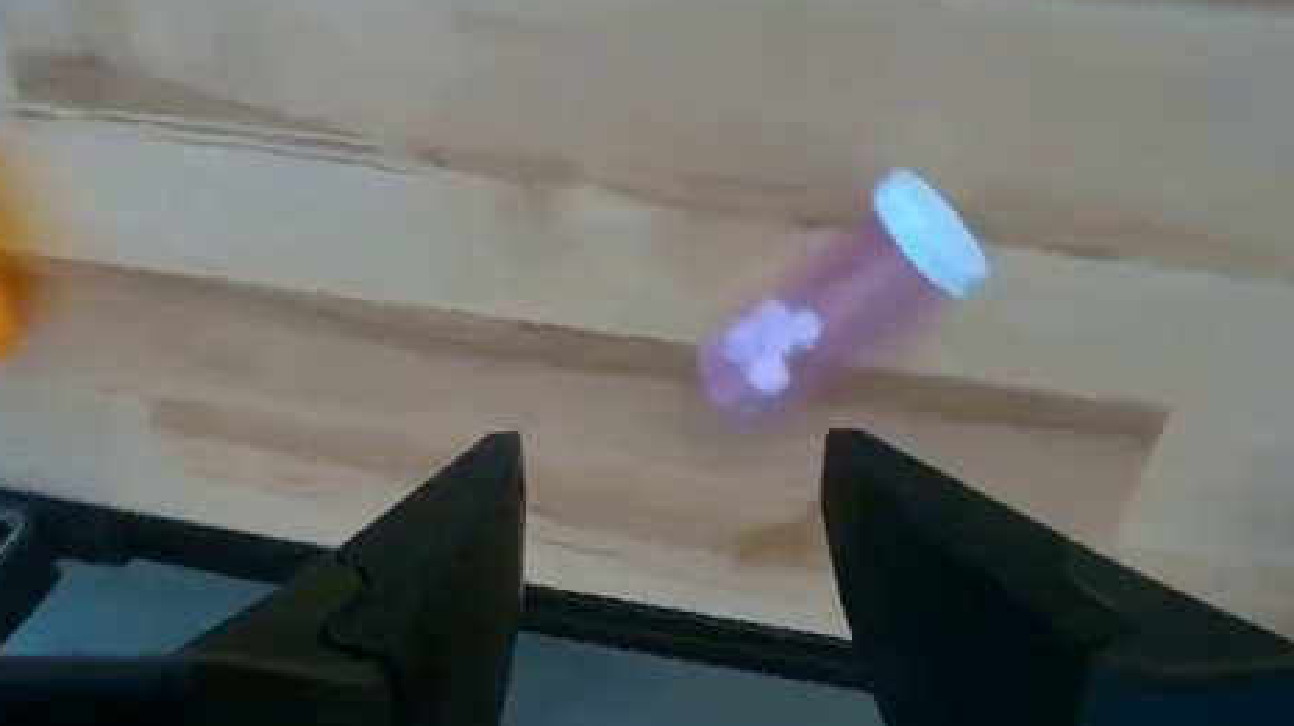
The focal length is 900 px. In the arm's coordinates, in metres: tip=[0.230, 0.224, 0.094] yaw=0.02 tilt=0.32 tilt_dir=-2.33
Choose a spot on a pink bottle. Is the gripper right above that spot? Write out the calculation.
Pink bottle: at (841, 296)
Spot straight below the gripper: (761, 135)
Error right in the picture ≈ 0.023 m
Error up in the picture ≈ -0.037 m
Picture right, in the arm's axes = (cos(yaw), sin(yaw)) = (cos(0.02), sin(0.02)) = (1.000, 0.020)
Picture up, in the arm's axes = (-sin(yaw), cos(yaw)) = (-0.020, 1.000)
Move = error right · picture right + error up · picture up = 0.023 · (1.000, 0.020) + (-0.037) · (-0.020, 1.000) = (0.024, -0.037) m
New position = tip + move = (0.230, 0.224) + (0.024, -0.037) = (0.254, 0.187) m
Length of the move = √(0.024² + (-0.037)²) = 0.044 m
Lined up (within 0.02 m)? 0.044 ≥ 0.02, so no
